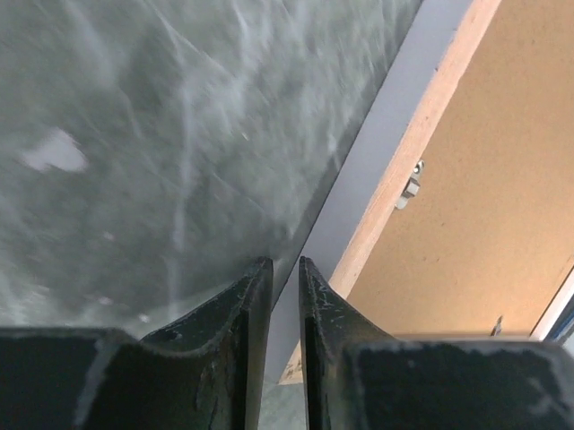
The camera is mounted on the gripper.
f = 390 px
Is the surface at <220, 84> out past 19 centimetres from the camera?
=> no
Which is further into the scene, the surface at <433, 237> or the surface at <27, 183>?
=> the surface at <433, 237>
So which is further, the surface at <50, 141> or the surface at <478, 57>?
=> the surface at <478, 57>
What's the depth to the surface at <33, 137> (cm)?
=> 9.4 centimetres
